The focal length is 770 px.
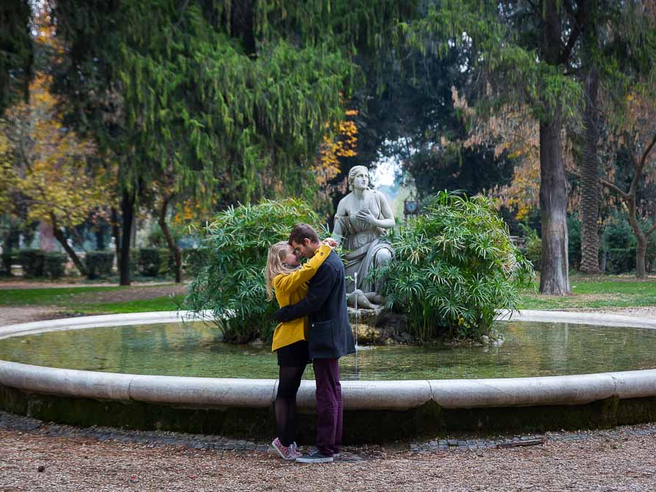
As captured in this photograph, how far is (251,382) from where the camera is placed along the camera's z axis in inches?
201

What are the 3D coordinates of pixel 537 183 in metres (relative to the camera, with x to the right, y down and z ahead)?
(8.40, -2.51, 30.58)

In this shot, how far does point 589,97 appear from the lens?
21.6 meters

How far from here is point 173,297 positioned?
19256 millimetres

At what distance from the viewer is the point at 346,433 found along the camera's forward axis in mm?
5127

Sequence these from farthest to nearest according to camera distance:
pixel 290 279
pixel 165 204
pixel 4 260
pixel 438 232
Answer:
pixel 4 260
pixel 165 204
pixel 438 232
pixel 290 279

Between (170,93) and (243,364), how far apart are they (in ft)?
37.1

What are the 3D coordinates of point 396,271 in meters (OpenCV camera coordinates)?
(0.73, 0.27, 8.18)

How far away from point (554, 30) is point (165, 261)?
1996 centimetres

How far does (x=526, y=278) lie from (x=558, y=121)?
1044cm

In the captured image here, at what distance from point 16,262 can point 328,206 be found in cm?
1623

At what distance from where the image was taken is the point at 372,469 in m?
4.50

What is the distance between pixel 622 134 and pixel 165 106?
1684 cm

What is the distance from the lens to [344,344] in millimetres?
4831

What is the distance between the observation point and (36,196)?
27218mm

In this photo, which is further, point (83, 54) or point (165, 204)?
point (165, 204)

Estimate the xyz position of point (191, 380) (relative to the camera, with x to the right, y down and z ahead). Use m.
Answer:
(-0.91, 0.90, 5.16)

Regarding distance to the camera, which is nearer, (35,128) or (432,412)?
(432,412)

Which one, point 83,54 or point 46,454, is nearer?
point 46,454

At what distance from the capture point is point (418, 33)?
18163 millimetres

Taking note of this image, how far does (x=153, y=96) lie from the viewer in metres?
16.6

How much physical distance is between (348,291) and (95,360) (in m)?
2.95

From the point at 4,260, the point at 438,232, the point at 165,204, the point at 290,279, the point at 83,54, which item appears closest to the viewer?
the point at 290,279
